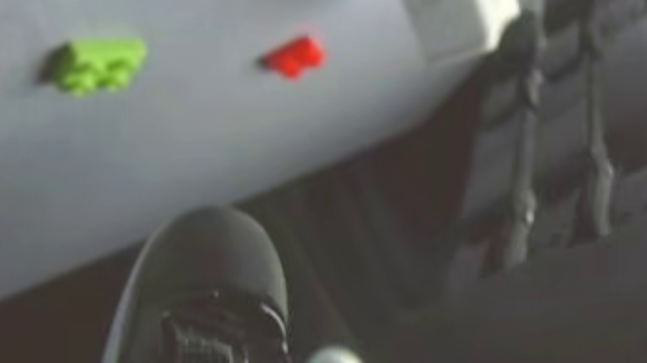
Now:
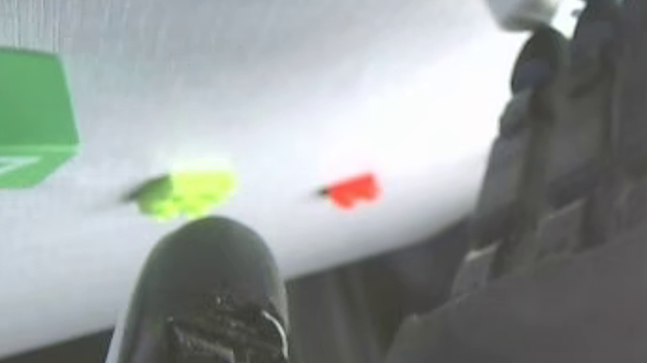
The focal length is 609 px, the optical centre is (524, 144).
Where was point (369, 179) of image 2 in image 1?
[307, 42]
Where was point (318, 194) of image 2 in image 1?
[257, 65]
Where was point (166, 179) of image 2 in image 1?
[68, 48]
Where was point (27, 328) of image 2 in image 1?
[34, 255]
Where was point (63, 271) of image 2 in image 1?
[29, 180]
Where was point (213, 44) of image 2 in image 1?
out of view
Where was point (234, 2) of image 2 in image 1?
out of view
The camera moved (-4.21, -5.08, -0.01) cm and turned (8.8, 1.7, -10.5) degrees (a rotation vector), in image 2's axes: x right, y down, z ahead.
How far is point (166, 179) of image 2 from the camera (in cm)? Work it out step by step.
In image 1: (68, 48)
Lens distortion: small
With the camera's turn undone = (68, 48) rotated by (-8.8, -1.7, 10.5) degrees = (67, 58)
Shift in y = 58 − 179 = -121 px
Pixels from centre = 58 − 144 = -86 px
Depth = (focal length × move down − pixels from centre × move ahead) ÷ shift = (609 × (-5.08) − (-86) × (-0.01)) ÷ (-121) = (-3093.72 − 0.86) ÷ (-121) = -3094.58 ÷ (-121) = 25.6 cm
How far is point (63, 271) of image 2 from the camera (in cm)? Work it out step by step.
In image 1: (29, 180)
Lens distortion: small
With the camera's turn undone = (29, 180) rotated by (-8.8, -1.7, 10.5) degrees = (-14, 180)
Shift in y = 180 − 271 = -91 px
Pixels from centre = 180 − 144 = 36 px
Depth = (focal length × move down − pixels from centre × move ahead) ÷ shift = (609 × (-5.08) − 36 × (-0.01)) ÷ (-91) = (-3093.72 − (-0.36)) ÷ (-91) = -3093.36 ÷ (-91) = 34.0 cm
